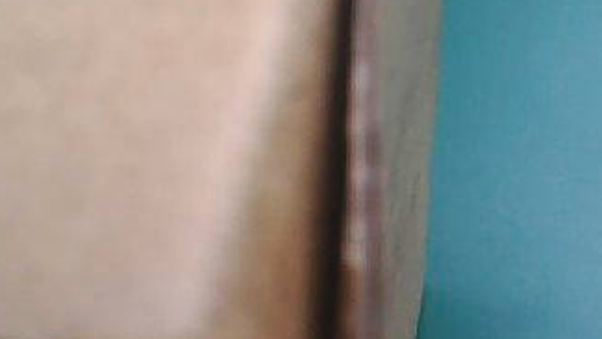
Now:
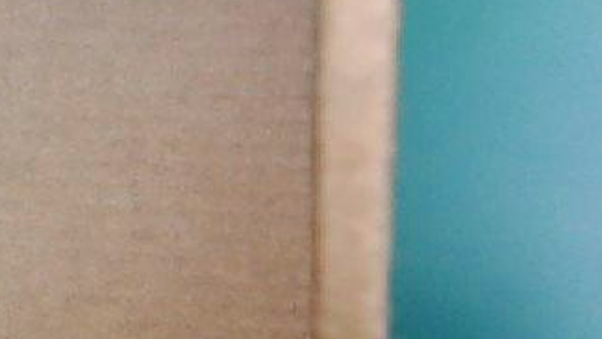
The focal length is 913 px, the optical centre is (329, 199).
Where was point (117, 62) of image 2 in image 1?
out of view
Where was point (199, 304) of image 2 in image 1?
out of view
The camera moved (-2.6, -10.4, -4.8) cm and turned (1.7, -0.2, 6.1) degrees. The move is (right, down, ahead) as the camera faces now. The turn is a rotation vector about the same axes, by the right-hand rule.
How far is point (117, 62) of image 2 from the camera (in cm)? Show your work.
In image 1: out of view, so can't triangulate
Depth ≈ 15.3 cm
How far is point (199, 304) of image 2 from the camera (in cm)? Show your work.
In image 1: out of view, so can't triangulate
Depth ≈ 15.6 cm
